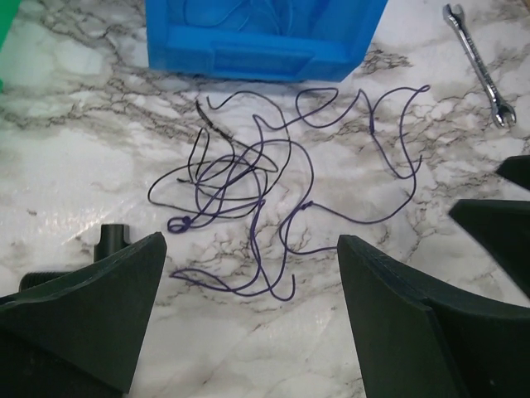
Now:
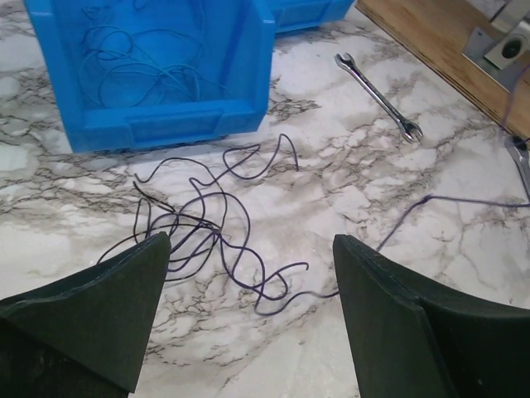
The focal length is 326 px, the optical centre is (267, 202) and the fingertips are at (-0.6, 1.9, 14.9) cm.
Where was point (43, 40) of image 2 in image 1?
out of view
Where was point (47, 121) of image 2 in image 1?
[125, 26]
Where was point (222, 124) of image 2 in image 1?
[307, 68]
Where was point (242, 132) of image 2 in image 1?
[324, 80]
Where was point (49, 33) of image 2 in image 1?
out of view
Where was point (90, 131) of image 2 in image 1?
[173, 50]
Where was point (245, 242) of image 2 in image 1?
[302, 199]
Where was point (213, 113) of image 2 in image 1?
[302, 54]
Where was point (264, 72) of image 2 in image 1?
[372, 18]
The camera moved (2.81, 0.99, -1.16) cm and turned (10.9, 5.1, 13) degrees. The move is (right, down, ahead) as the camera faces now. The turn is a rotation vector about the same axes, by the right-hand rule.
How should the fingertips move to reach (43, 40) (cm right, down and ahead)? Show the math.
Same point in image 1: out of view, so can't triangulate
Depth ≈ 18.2 cm
Right of the camera ≈ -12.7 cm
Down from the camera ≈ -9.2 cm
Offset = (right, down, depth) - fingertips = (-12.7, -9.2, 18.2) - (-0.6, 1.9, 14.9) = (-12.1, -11.1, 3.3) cm
Is that point where the fingertips would close? no
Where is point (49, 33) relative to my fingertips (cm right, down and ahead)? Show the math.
Same point in image 1: out of view, so can't triangulate
Depth ≈ 18.1 cm
Right of the camera ≈ -12.3 cm
Down from the camera ≈ -9.5 cm
Offset = (right, down, depth) - fingertips = (-12.3, -9.5, 18.1) - (-0.6, 1.9, 14.9) = (-11.7, -11.4, 3.2) cm
Is that point where the fingertips would close? no
